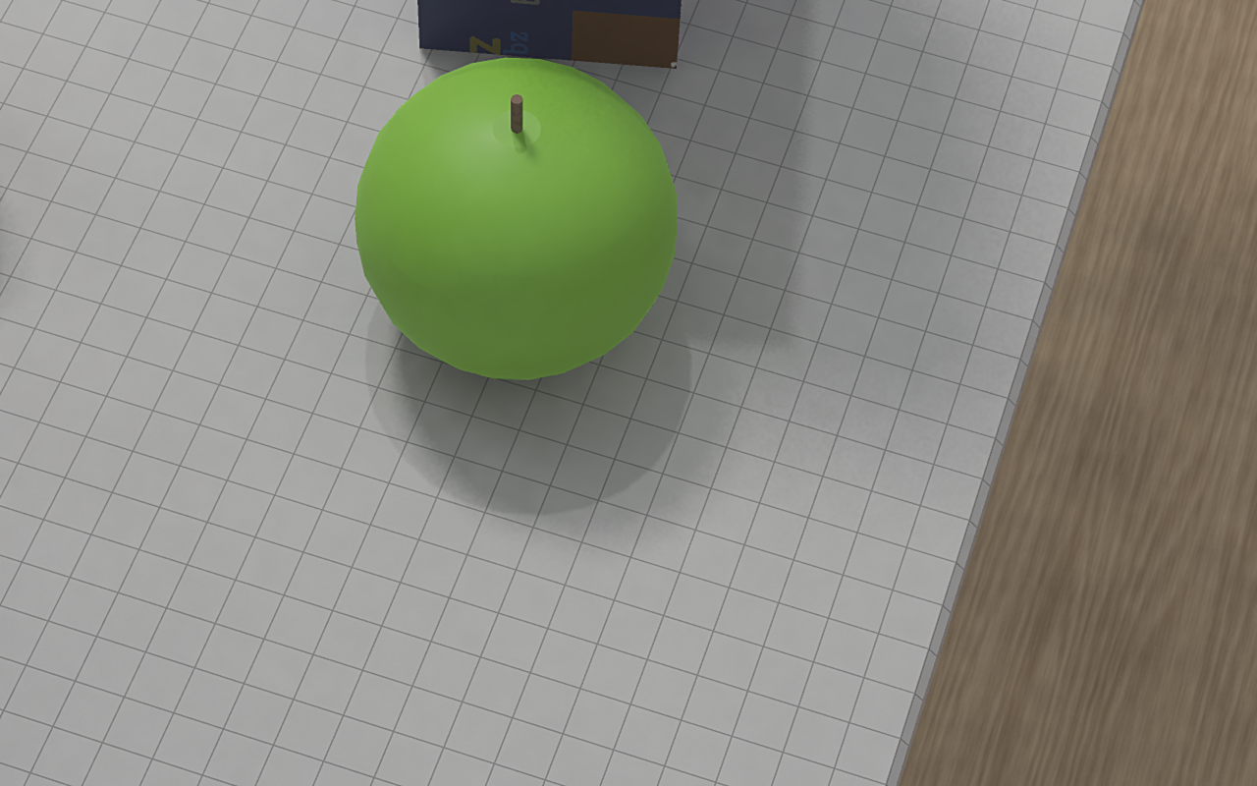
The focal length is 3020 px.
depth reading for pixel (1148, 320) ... 1577 millimeters
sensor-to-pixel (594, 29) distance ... 721 millimeters
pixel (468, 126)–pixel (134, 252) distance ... 102 millimeters
